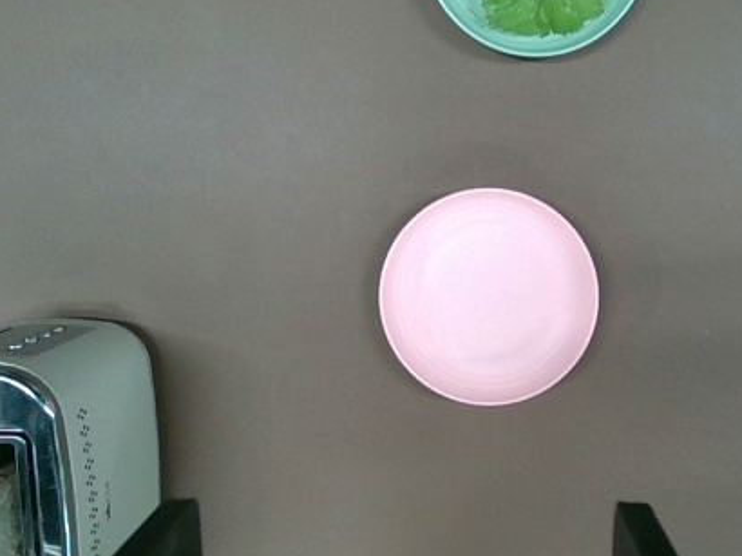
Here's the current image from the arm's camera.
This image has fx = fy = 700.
Operator: For a 0.4 m opening, is the pale pink plate at pixel <487, 276> narrow enough?
Robot: yes
